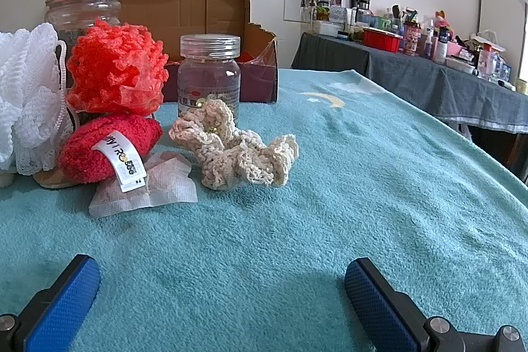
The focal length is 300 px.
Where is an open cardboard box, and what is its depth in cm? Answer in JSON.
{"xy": [194, 13], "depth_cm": 47.7}
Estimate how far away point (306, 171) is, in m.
0.183
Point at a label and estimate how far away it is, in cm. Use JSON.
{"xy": [107, 150], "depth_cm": 11.7}
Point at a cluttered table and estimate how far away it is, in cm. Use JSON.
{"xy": [417, 71], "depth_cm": 73.1}
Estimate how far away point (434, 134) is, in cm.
25.9
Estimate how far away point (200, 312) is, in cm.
9.6
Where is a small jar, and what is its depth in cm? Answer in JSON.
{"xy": [209, 71], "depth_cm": 18.3}
